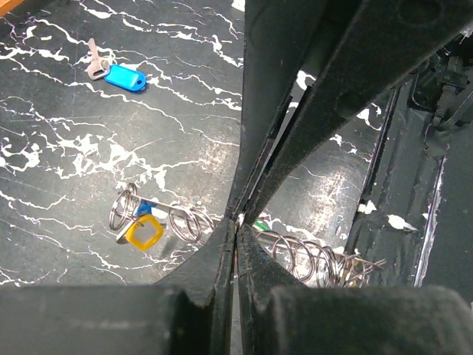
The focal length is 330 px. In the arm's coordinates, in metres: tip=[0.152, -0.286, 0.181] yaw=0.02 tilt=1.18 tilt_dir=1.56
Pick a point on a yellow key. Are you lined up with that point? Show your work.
Yellow key: pixel (150, 231)
Going straight down, the gripper lands at: (226, 258)
Gap right in the image ≈ -0.070 m
Gap up in the image ≈ 0.022 m
Image right, in the arm's axes = (cos(yaw), sin(yaw)) = (cos(0.02), sin(0.02)) = (1.000, 0.020)
Image up, in the arm's axes = (-sin(yaw), cos(yaw)) = (-0.020, 1.000)
Move = gap right * image right + gap up * image up = -0.070 * (1.000, 0.020) + 0.022 * (-0.020, 1.000) = (-0.070, 0.021) m
New position = tip + move = (0.152, -0.286) + (-0.070, 0.021) = (0.082, -0.265) m
Length of the move = sqrt((-0.070)^2 + 0.021^2) = 0.073 m
Lined up (within 0.02 m)? 0.073 >= 0.02, so no
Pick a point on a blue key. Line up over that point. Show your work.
Blue key: pixel (128, 78)
Going straight down, the gripper lands at: (226, 258)
Gap right in the image ≈ -0.106 m
Gap up in the image ≈ 0.183 m
Image right, in the arm's axes = (cos(yaw), sin(yaw)) = (cos(0.02), sin(0.02)) = (1.000, 0.020)
Image up, in the arm's axes = (-sin(yaw), cos(yaw)) = (-0.020, 1.000)
Move = gap right * image right + gap up * image up = -0.106 * (1.000, 0.020) + 0.183 * (-0.020, 1.000) = (-0.110, 0.181) m
New position = tip + move = (0.152, -0.286) + (-0.110, 0.181) = (0.042, -0.105) m
Length of the move = sqrt((-0.110)^2 + 0.181^2) = 0.212 m
Already lined up (within 0.02 m)? 0.212 >= 0.02, so no
